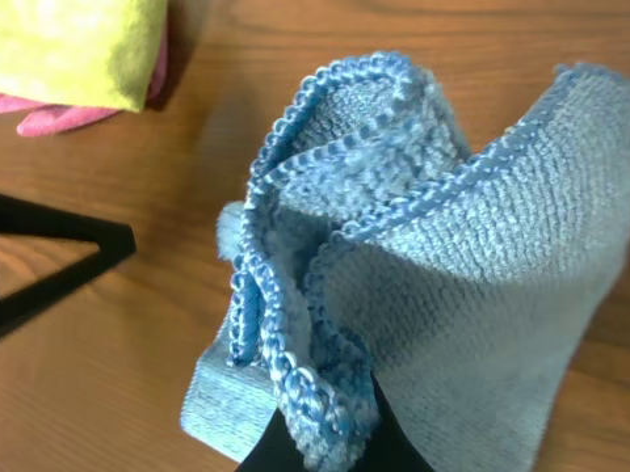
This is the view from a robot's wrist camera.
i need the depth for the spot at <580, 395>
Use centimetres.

16.7 centimetres.

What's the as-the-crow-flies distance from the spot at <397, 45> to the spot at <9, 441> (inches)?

14.3 inches.

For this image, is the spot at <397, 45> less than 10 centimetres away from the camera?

No.

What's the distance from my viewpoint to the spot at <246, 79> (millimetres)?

312 millimetres.

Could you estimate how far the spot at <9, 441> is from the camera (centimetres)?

28.7 centimetres.

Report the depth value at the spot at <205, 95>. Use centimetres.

32.5 centimetres.

